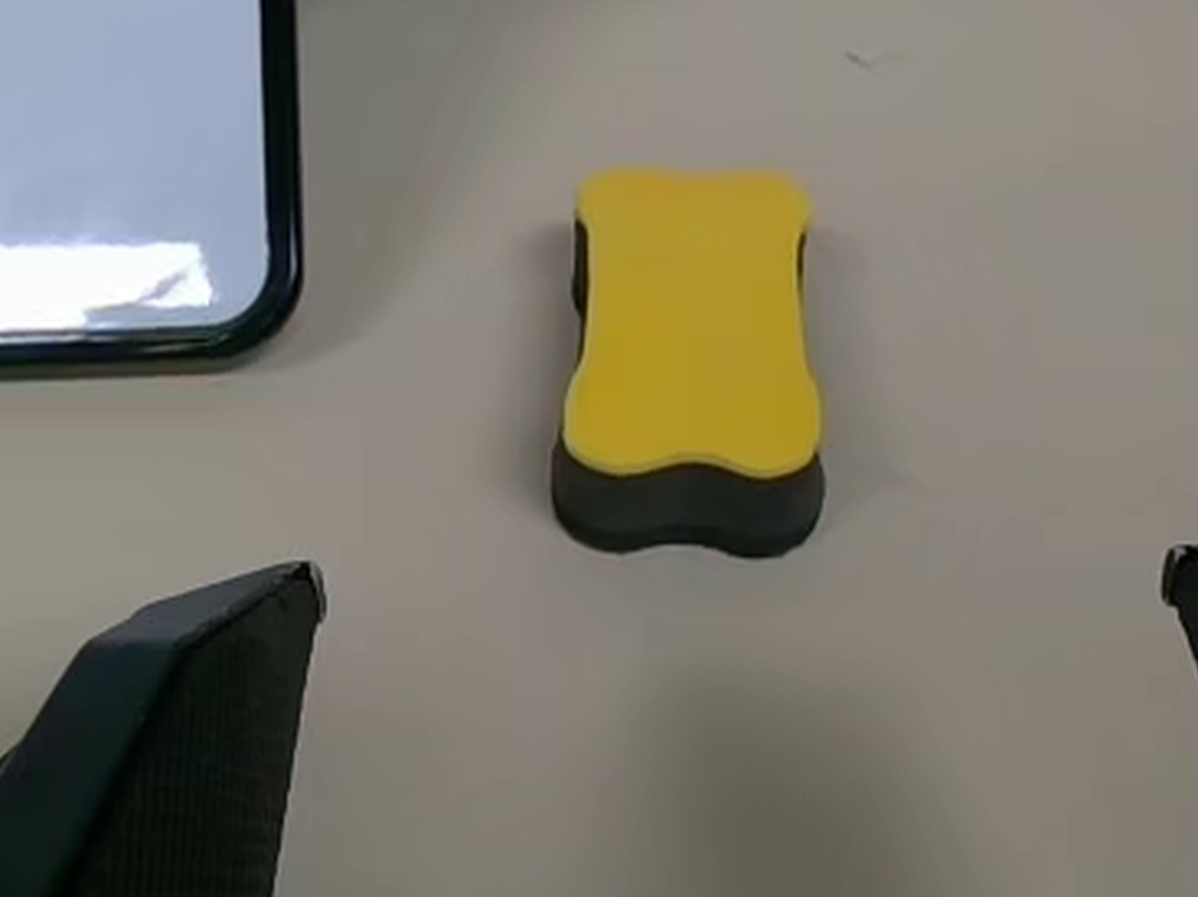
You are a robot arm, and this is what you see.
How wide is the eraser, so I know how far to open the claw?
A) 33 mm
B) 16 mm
A) 33 mm
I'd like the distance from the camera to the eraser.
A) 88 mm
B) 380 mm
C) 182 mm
C) 182 mm
